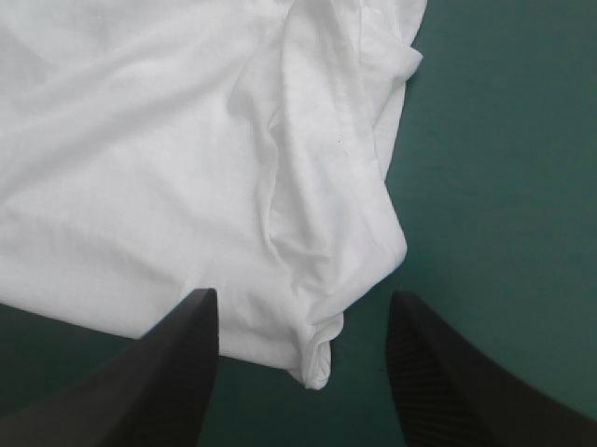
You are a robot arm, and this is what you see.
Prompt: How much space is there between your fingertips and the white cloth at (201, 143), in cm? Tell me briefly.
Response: The Euclidean distance from the gripper fingertips to the white cloth at (201, 143) is 20.1 cm.

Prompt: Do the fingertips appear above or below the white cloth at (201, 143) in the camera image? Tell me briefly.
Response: In the camera image, the fingertips are below the white cloth at (201, 143).

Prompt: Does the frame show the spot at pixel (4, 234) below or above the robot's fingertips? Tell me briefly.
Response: In the frame, the spot at pixel (4, 234) is above the robot's fingertips.

